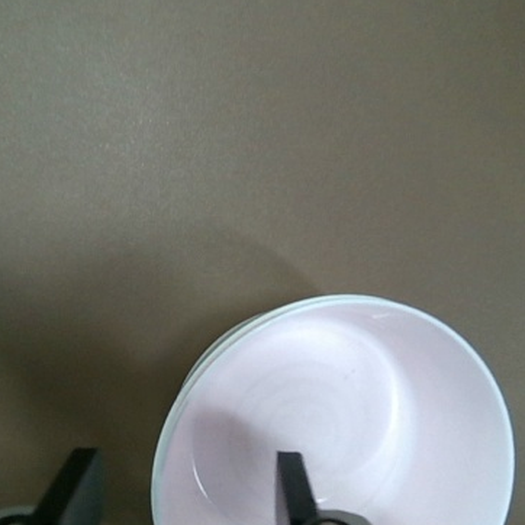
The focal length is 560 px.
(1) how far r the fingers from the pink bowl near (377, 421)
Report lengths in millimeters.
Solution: Roughly 86 millimeters.
